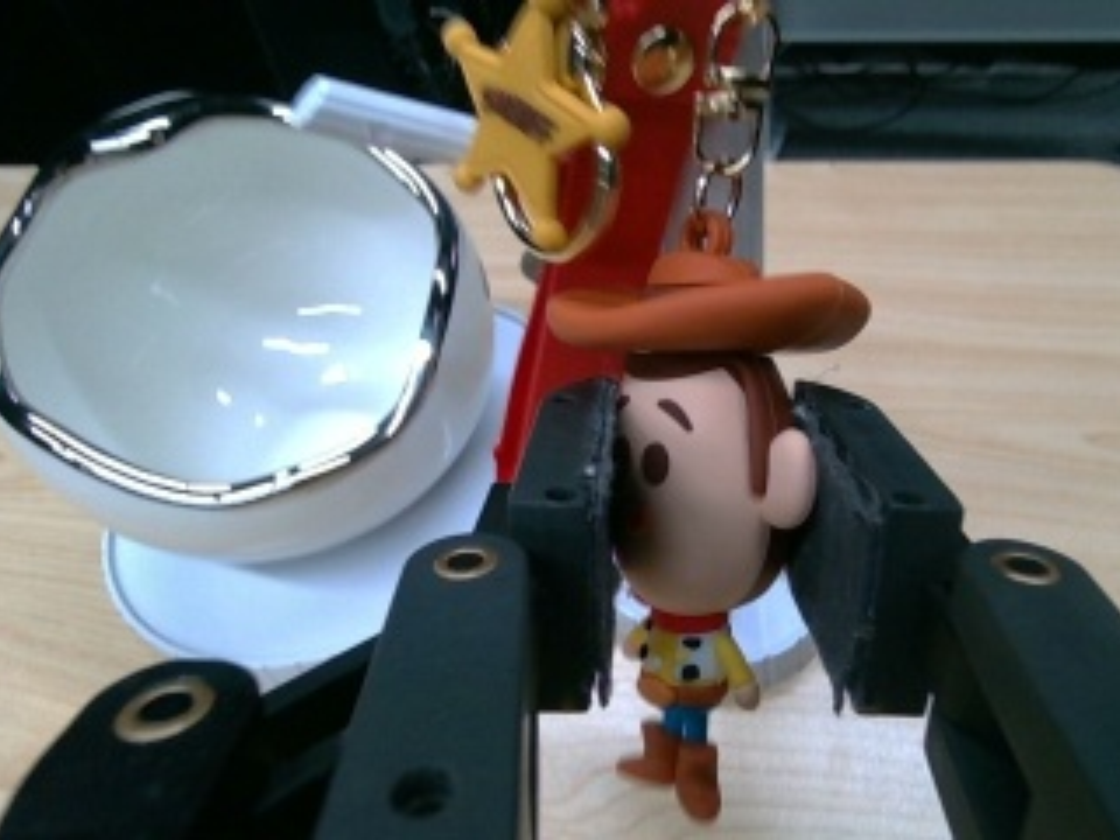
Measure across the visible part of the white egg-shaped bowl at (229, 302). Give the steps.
Physical size ≈ 13.3 cm
Edges: (1, 238), (470, 432)
Size in the image = √((470 - 1)² + (432 - 238)²) = 508 px
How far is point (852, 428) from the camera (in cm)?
8.7
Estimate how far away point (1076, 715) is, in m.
0.052
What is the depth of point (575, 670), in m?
0.078
